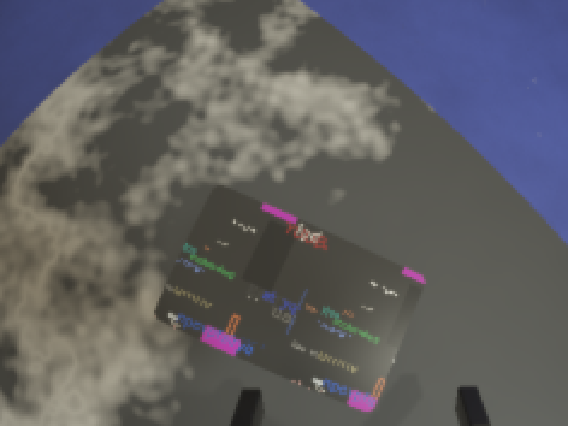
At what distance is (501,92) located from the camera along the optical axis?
18.7cm

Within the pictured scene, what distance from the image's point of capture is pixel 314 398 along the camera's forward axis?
0.487 ft

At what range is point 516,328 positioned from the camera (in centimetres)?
15.5

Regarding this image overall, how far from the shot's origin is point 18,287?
15.9 centimetres

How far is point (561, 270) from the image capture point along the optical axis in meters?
0.162

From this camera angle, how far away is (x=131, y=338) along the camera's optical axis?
15.4 cm

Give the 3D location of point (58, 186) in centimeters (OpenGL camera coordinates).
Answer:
(-9.1, 1.4, -17.0)

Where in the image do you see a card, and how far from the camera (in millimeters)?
[290, 297], 158 millimeters

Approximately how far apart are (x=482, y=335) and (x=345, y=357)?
0.054m

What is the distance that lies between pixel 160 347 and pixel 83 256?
46mm

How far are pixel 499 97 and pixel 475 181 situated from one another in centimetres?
4.8

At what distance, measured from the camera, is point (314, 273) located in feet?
0.525

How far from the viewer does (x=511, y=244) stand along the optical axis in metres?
0.165

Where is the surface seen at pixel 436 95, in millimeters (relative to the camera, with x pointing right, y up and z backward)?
(64, 53, -185)
